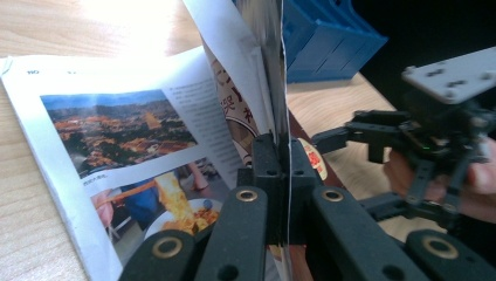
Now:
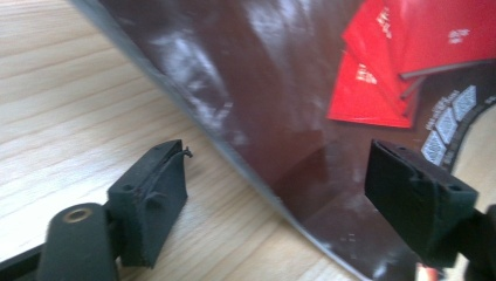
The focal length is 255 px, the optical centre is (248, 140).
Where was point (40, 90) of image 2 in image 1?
[29, 170]
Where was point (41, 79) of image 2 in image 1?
[32, 162]
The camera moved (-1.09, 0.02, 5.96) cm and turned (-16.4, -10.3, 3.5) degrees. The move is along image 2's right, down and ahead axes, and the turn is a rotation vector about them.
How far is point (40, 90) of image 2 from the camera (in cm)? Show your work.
In image 1: (29, 170)
Lens distortion: small
With the camera's turn undone = (29, 170) rotated by (16.4, 10.3, -3.5) degrees = (98, 108)
Disparity in x = 98 - 40 = 58 px
Pixels from centre = 98 - 248 = -150 px
Depth = (focal length × move right - pixels from centre × move ahead) / disparity = (255 × (-1.09) - (-150) × 5.96) / 58 = (-277.95 - (-894)) / 58 = 616.05 / 58 = 10.6 cm
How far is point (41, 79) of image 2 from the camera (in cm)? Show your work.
In image 1: (32, 162)
Lens distortion: small
With the camera's turn undone = (32, 162) rotated by (16.4, 10.3, -3.5) degrees = (99, 100)
Disparity in x = 99 - 41 = 58 px
Pixels from centre = 99 - 248 = -149 px
Depth = (focal length × move right - pixels from centre × move ahead) / disparity = (255 × (-1.09) - (-149) × 5.96) / 58 = (-277.95 - (-888.04)) / 58 = 610.09 / 58 = 10.5 cm
